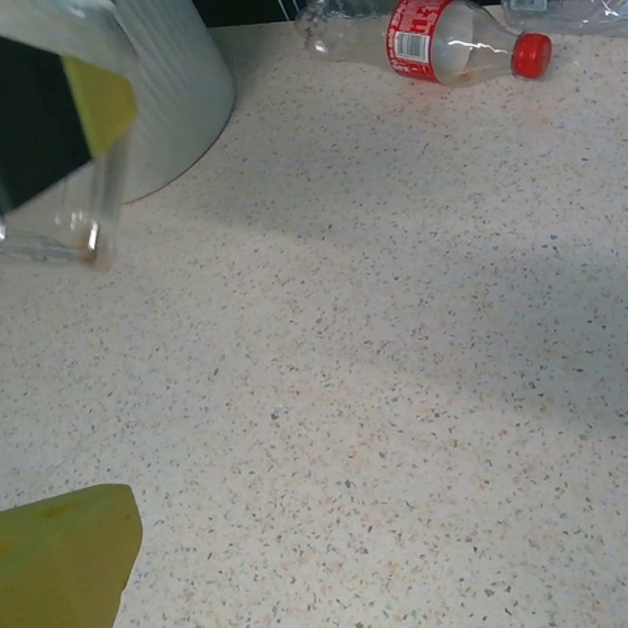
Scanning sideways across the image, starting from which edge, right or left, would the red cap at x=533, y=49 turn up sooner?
right
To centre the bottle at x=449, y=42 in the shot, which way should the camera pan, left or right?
right
